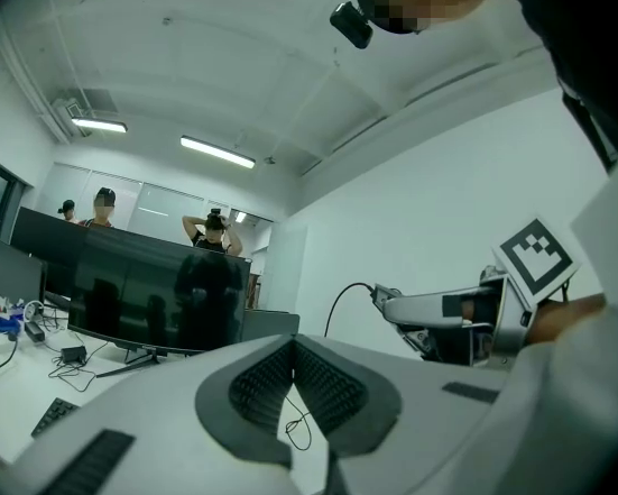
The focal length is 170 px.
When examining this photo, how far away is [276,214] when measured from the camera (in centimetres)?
324.5

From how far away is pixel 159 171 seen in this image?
6.886 ft

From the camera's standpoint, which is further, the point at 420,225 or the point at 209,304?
the point at 420,225

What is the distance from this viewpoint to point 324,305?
1.840 meters

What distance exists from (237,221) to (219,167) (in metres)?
1.091

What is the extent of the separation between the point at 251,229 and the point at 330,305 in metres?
2.451

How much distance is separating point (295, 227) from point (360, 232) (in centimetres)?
147.7

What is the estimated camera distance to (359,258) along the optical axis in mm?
1619

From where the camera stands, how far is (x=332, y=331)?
1.624 meters

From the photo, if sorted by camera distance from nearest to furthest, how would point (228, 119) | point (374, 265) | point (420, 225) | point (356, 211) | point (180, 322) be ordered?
point (180, 322) → point (420, 225) → point (374, 265) → point (356, 211) → point (228, 119)

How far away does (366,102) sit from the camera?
1.821 m

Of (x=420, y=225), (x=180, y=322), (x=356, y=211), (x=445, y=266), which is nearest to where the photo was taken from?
(x=180, y=322)

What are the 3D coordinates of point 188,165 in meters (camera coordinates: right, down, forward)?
(-2.063, -1.462, 2.380)

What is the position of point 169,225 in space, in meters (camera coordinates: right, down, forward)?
(-2.233, -0.383, 2.215)

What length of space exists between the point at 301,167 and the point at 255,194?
1.189 meters

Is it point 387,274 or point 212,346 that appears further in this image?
point 387,274

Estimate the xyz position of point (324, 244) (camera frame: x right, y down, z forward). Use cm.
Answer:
(20.0, -4.3, 214.1)

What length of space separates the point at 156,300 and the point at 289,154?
335.2 cm

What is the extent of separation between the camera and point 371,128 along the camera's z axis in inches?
78.00

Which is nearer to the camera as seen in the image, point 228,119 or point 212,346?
point 212,346

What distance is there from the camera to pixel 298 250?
263.4cm

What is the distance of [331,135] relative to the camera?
2493mm

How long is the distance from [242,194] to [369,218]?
91.23 inches
